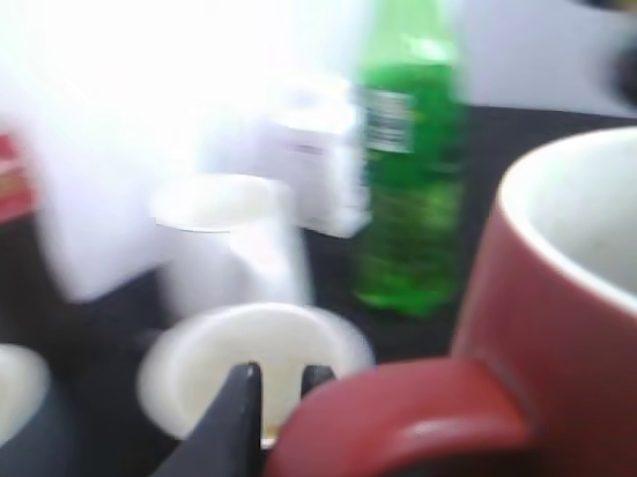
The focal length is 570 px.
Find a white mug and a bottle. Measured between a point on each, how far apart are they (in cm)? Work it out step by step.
White mug: at (235, 250), depth: about 32.0 cm
Bottle: at (409, 277), depth: about 35.6 cm
Gap across the image: about 10.9 cm
Depth gap = 35.6 - 32.0 = 3.6 cm
Distance = sqrt(gap across the image^2 + depth gap^2) = sqrt(10.9^2 + 3.6^2) = 11.5 cm
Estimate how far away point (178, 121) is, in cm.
45.9
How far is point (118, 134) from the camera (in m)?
0.419
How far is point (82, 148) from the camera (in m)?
0.399
